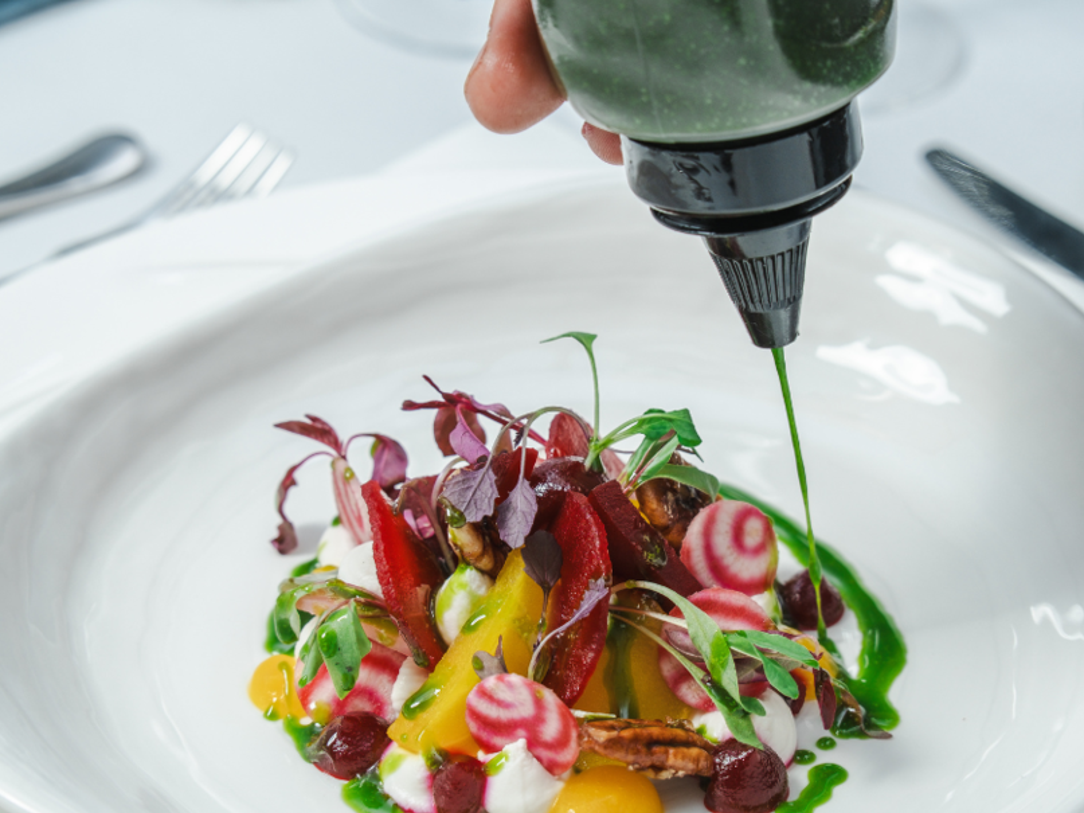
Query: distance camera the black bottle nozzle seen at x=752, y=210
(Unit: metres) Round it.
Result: Roughly 0.32 m.
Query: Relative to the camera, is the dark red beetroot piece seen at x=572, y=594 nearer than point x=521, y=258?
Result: Yes.
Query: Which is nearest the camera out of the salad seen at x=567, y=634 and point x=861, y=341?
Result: The salad seen at x=567, y=634.
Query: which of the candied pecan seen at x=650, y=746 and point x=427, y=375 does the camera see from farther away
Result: Point x=427, y=375.
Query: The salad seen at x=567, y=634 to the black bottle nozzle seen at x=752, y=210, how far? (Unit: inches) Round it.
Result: Roughly 4 in.
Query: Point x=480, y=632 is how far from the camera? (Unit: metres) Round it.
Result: Roughly 0.38 m.
